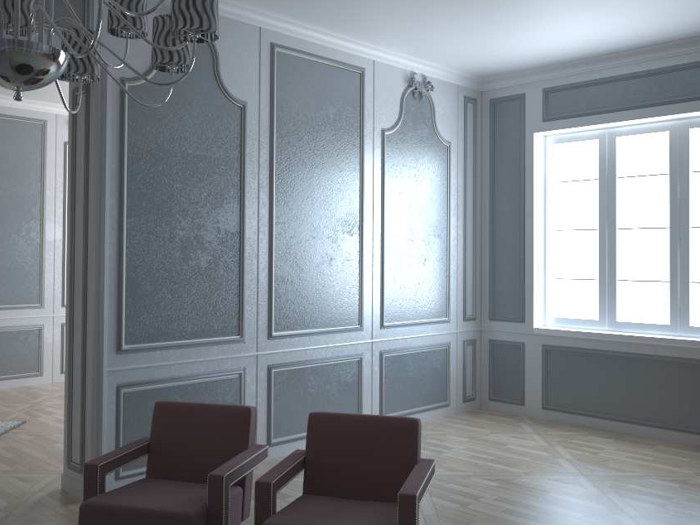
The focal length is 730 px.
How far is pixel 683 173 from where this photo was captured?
16.9 ft

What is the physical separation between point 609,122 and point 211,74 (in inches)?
116

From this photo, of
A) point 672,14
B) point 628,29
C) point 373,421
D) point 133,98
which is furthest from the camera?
point 628,29

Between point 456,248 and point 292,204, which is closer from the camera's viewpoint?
point 292,204

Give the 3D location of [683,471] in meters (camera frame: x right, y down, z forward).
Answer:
(1.96, 1.23, 4.35)

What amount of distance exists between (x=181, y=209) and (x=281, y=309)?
3.06 feet

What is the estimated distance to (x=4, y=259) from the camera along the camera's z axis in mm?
6939

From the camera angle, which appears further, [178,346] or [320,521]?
[178,346]

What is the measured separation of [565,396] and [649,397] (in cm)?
64

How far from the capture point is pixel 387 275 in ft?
17.5

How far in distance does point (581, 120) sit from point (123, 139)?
11.2 ft

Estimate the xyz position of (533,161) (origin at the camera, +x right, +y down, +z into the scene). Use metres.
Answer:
(1.46, -0.81, 5.81)

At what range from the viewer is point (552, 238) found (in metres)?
5.88

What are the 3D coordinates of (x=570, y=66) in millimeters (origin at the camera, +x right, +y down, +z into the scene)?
(1679, -1493, 5555)

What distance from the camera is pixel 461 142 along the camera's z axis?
5.96m

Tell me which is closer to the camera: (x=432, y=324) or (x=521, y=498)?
(x=521, y=498)

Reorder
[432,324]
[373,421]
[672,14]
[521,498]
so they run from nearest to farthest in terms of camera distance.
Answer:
1. [373,421]
2. [521,498]
3. [672,14]
4. [432,324]

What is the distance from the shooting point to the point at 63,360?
7341 millimetres

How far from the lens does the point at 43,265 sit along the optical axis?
23.6 ft

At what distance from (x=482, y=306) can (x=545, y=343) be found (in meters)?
0.64

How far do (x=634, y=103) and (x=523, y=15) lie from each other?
1301mm

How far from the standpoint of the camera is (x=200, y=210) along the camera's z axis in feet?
13.7

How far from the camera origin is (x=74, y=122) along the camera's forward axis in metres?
3.89
